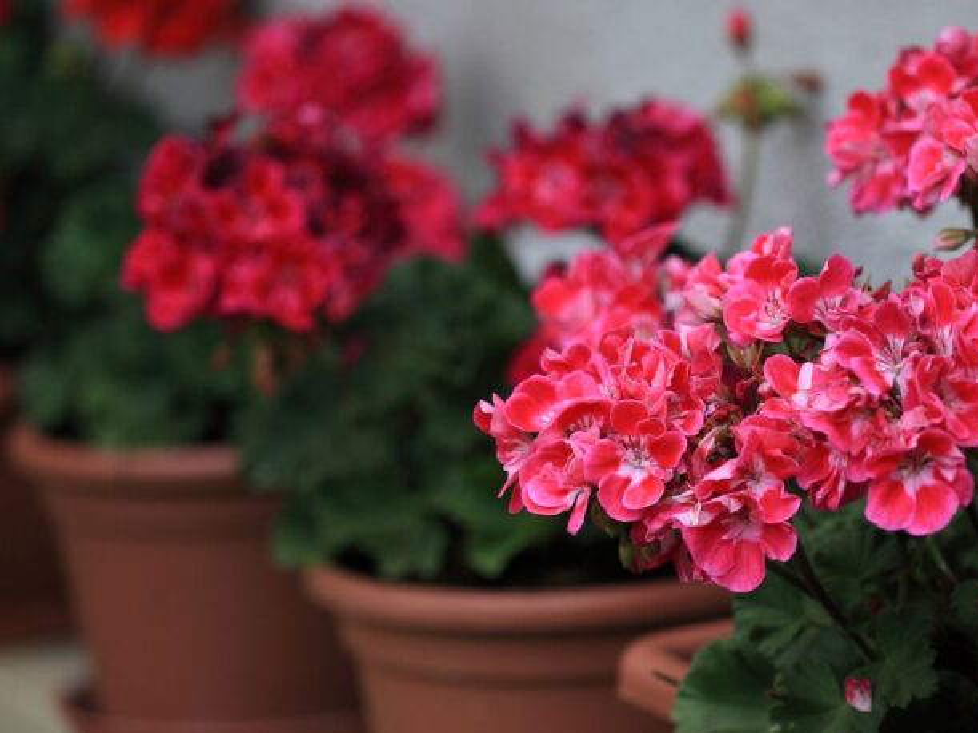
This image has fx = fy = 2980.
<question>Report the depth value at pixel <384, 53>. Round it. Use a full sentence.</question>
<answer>Looking through the camera, pixel <384, 53> is about 1.9 m away.</answer>
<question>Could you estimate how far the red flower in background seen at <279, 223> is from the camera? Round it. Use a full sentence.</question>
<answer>The red flower in background seen at <279, 223> has a depth from the camera of 1.5 m.</answer>
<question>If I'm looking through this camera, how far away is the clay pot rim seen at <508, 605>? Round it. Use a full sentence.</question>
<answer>The distance between the lens and the clay pot rim seen at <508, 605> is 1.4 m.</answer>
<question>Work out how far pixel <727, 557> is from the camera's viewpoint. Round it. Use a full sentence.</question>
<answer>Pixel <727, 557> lies at roughly 1.1 m from the camera.</answer>
